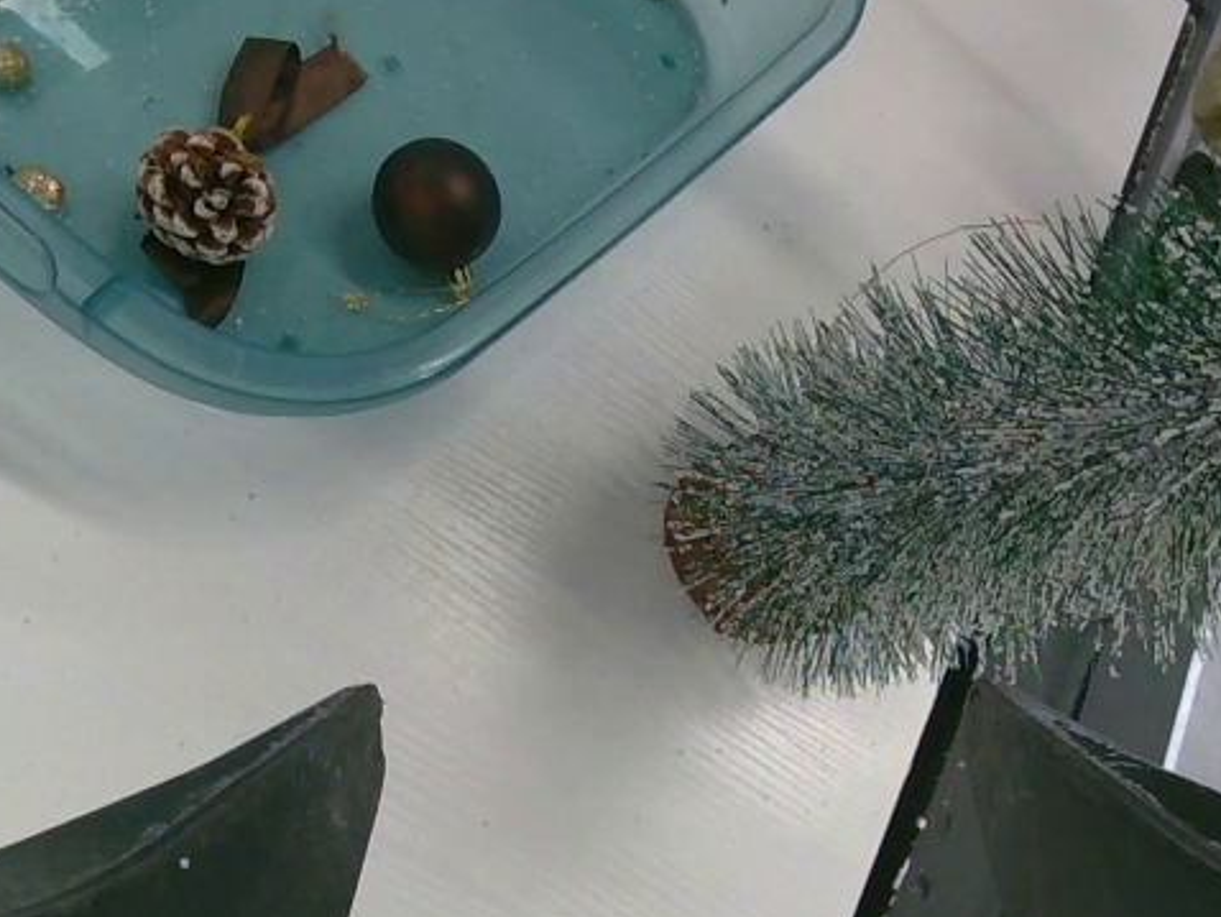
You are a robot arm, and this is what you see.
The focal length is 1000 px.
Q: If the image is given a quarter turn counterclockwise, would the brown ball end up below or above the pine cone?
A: above
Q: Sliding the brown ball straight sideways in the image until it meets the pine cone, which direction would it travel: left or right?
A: left
